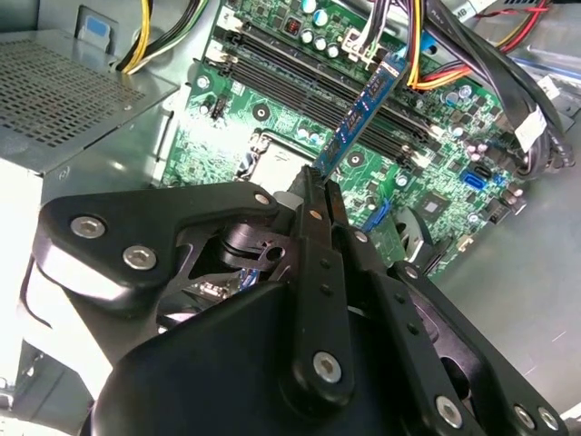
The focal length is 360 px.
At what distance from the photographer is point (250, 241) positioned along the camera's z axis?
0.386 ft

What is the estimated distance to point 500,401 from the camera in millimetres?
82

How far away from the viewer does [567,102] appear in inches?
9.65

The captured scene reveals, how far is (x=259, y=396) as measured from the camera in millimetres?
62

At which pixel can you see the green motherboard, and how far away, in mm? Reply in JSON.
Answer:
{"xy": [272, 136], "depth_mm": 254}

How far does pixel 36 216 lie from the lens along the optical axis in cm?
13.2

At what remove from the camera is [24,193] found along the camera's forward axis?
0.414 ft

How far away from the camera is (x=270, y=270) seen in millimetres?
116

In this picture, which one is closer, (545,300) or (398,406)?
(398,406)

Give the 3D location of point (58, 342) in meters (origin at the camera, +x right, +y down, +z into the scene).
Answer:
(-0.050, 0.028, 0.078)

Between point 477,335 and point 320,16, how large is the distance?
0.188m

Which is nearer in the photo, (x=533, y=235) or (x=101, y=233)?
(x=101, y=233)

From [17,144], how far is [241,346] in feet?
0.390

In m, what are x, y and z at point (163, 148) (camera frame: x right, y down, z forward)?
(-0.095, -0.050, 0.272)

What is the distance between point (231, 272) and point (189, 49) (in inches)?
7.38

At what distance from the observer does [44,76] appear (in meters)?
0.180

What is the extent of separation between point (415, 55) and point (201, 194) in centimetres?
14.2

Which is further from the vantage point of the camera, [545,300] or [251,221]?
[545,300]
